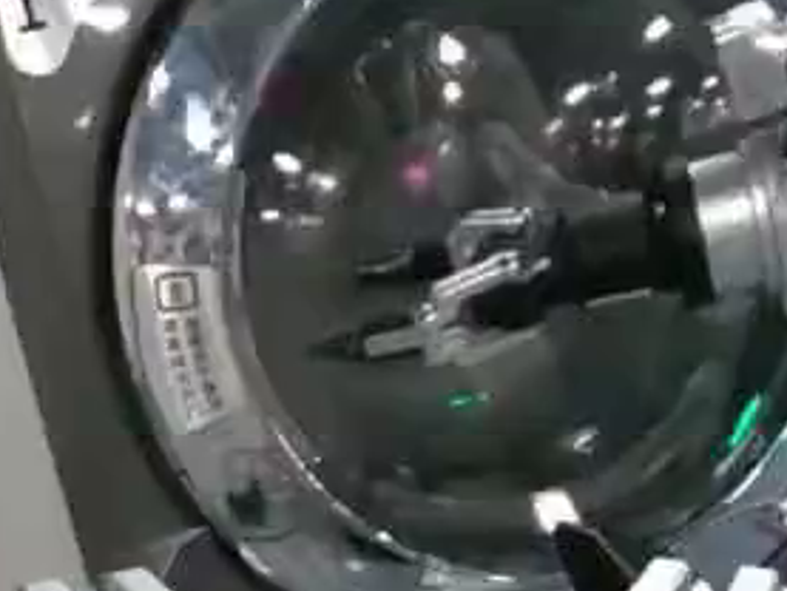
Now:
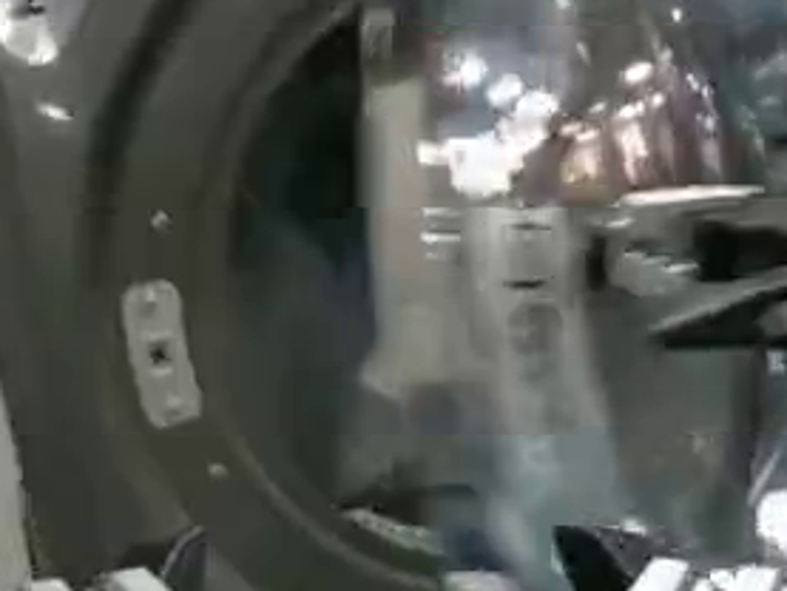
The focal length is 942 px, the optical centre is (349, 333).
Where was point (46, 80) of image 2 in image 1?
[51, 91]
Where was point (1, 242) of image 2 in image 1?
[20, 239]
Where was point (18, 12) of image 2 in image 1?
[23, 28]
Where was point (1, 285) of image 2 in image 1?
[23, 278]
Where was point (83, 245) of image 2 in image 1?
[90, 241]
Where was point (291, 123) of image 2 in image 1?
[286, 115]
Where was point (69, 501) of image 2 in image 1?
[87, 473]
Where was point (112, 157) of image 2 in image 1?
[113, 158]
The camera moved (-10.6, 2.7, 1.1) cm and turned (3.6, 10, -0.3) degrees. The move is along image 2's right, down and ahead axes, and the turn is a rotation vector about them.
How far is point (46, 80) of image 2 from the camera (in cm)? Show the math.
Match in image 1: (51, 91)
Lens distortion: small
Corrected for the turn = (51, 91) rotated by (-3.6, -10, 0.3) degrees = (-135, 136)
Disparity in x = -135 − 46 = -181 px
Pixels from centre = -135 − 349 = -484 px
Depth = (focal length × move right − pixels from centre × move ahead) / disparity = (942 × (-10.6) − (-484) × 1.1) / (-181) = (-9985.2 − (-532.4)) / (-181) = -9452.8 / (-181) = 52.2 cm
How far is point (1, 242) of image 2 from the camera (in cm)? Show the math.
Match in image 1: (20, 239)
Lens distortion: small
Corrected for the turn = (20, 239) rotated by (-3.6, -10, 0.3) degrees = (-176, 291)
Disparity in x = -176 − 1 = -177 px
Pixels from centre = -176 − 349 = -525 px
Depth = (focal length × move right − pixels from centre × move ahead) / disparity = (942 × (-10.6) − (-525) × 1.1) / (-177) = (-9985.2 − (-577.5)) / (-177) = -9407.7 / (-177) = 53.2 cm
